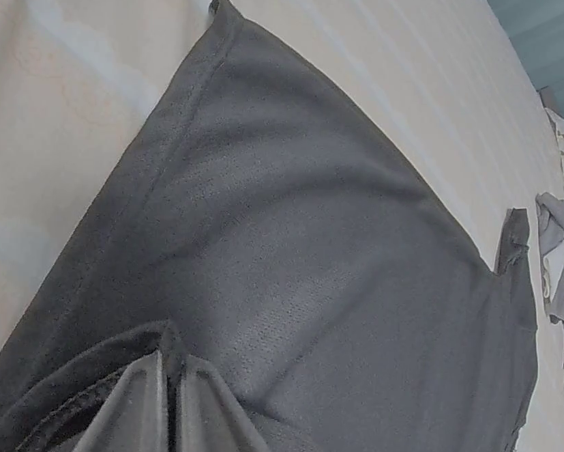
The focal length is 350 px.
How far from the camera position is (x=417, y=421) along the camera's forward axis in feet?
0.770

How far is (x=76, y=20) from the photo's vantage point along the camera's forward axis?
0.368ft

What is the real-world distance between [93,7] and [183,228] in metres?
0.103

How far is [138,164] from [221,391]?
0.086m

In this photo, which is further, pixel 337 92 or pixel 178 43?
pixel 337 92

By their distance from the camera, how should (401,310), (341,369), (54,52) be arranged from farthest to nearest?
1. (401,310)
2. (341,369)
3. (54,52)

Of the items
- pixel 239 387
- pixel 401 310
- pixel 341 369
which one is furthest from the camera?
pixel 401 310

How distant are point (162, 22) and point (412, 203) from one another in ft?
0.648

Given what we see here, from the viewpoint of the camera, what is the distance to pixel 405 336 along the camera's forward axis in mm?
228

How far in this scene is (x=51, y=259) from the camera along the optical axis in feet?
0.328

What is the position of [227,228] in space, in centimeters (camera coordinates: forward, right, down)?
(14.5, -2.2, 0.1)

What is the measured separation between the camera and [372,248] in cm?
21.3

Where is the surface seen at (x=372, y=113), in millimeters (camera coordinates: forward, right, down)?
(254, 68, -78)

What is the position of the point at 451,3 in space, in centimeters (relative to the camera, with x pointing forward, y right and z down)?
(55.1, 32.2, -36.7)

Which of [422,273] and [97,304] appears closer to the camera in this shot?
[97,304]

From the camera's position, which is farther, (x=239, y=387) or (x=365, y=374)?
(x=365, y=374)

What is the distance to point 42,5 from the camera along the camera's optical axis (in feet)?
0.333

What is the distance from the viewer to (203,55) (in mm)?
148

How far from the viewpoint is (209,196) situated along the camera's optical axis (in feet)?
0.462

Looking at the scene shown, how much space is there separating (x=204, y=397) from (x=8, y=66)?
124 mm

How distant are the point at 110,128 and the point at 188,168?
35 millimetres

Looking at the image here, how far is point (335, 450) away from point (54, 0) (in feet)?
0.826

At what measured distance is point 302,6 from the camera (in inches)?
8.75
